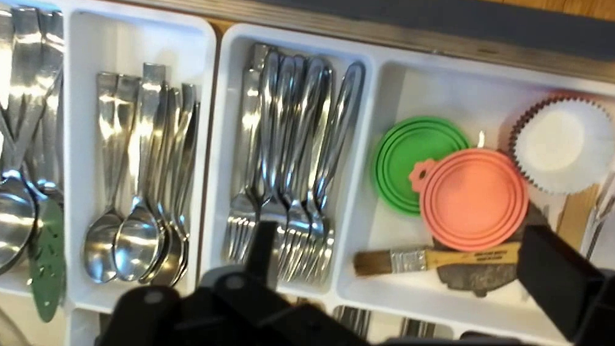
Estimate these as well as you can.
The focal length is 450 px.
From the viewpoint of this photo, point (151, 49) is 392mm away.
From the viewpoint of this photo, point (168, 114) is 401mm away.
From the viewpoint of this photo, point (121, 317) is 100mm away.
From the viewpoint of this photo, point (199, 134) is 374mm away.
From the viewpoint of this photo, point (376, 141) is 398mm away.
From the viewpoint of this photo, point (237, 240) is 411mm away.
